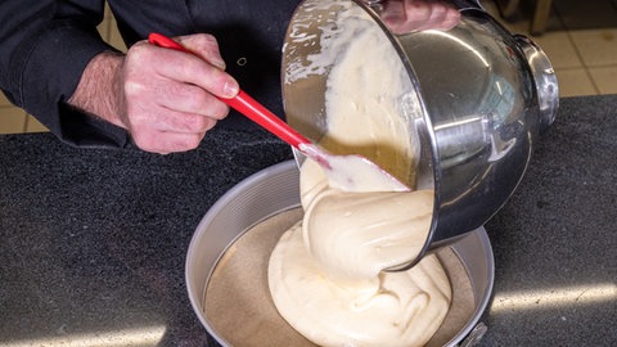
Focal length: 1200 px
<question>What's the camera's distance to the red spatula handle? Reply in plain English.</question>
<answer>About 97.7 cm from the camera.</answer>
<question>depth of the red silicone spatula
Reply in plain English.</question>
<answer>That's 103.2 cm.</answer>
<question>Is the surface at <145, 72> at less than 80 cm from the camera?</question>
<answer>no</answer>
